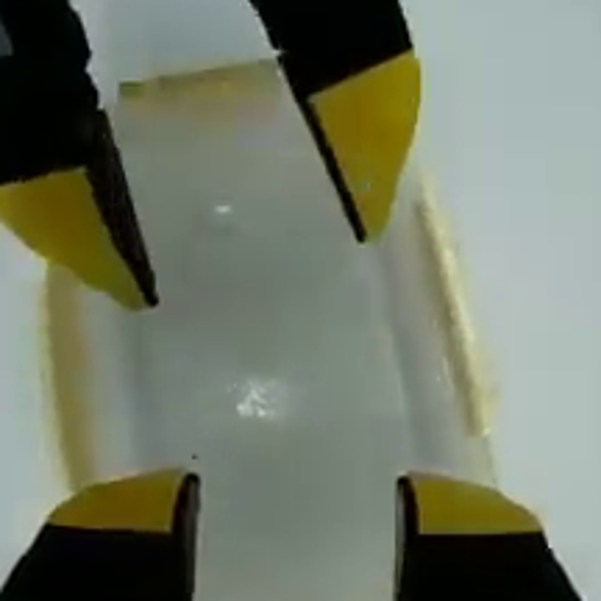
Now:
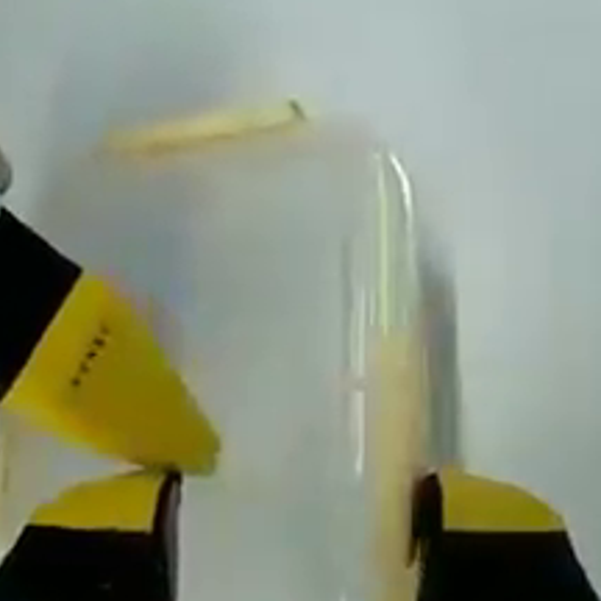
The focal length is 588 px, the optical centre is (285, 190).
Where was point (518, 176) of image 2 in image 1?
[431, 137]
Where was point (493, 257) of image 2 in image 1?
[423, 197]
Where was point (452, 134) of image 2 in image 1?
hidden
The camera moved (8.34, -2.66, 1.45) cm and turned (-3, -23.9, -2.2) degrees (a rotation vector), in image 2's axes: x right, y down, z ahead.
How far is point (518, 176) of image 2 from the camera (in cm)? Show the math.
Same point in image 1: (431, 137)
Lens distortion: too large to triangulate
Estimated depth ≈ 19.1 cm
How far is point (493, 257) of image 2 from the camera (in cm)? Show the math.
Same point in image 1: (423, 197)
Lens distortion: too large to triangulate
Estimated depth ≈ 18.5 cm
